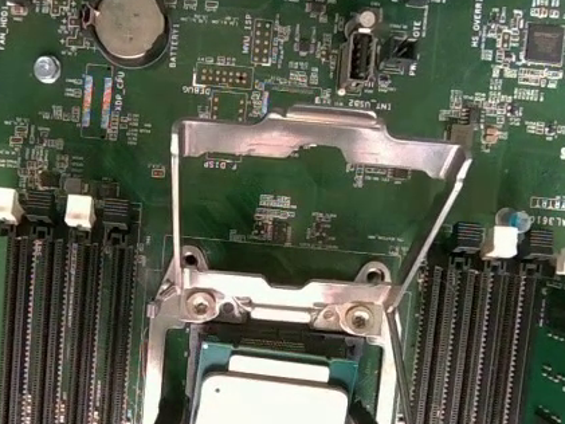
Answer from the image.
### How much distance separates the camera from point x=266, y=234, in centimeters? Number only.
16.1

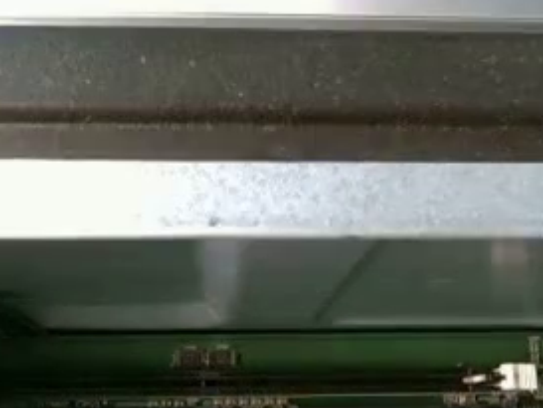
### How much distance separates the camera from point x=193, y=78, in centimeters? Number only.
6.8

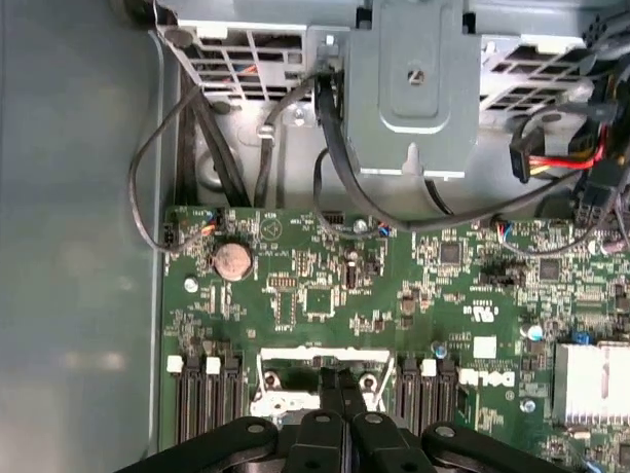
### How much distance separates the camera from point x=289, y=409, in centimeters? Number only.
22.3

